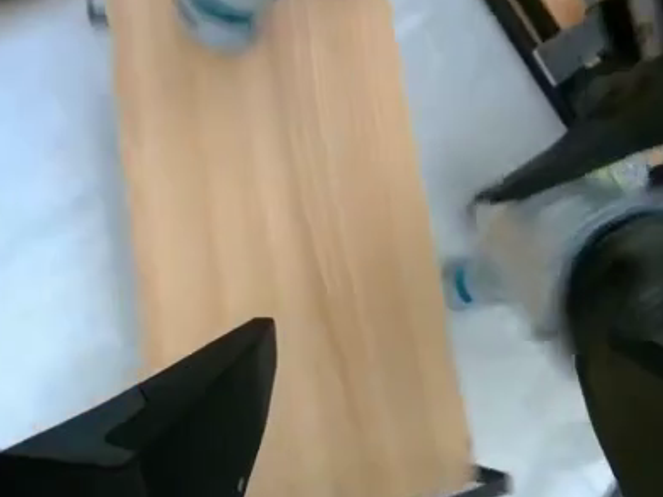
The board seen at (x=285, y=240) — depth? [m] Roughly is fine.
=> Around 0.34 m.
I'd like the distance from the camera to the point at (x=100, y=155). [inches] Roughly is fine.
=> Around 18 in.
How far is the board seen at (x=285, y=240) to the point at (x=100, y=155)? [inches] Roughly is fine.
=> Around 8 in.
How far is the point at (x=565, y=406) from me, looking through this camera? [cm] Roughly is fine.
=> Around 58 cm.
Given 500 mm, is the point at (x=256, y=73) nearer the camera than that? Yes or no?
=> Yes.
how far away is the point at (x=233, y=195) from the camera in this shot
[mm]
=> Around 331 mm.
